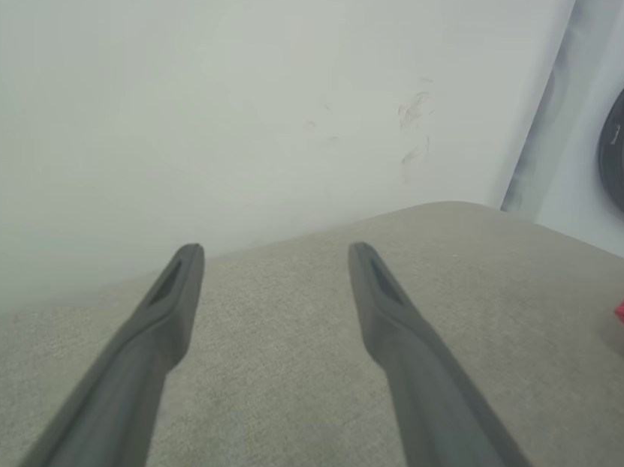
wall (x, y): (110,121)
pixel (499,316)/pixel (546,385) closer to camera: Pixel (546,385).
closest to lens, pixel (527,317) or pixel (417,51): Pixel (527,317).
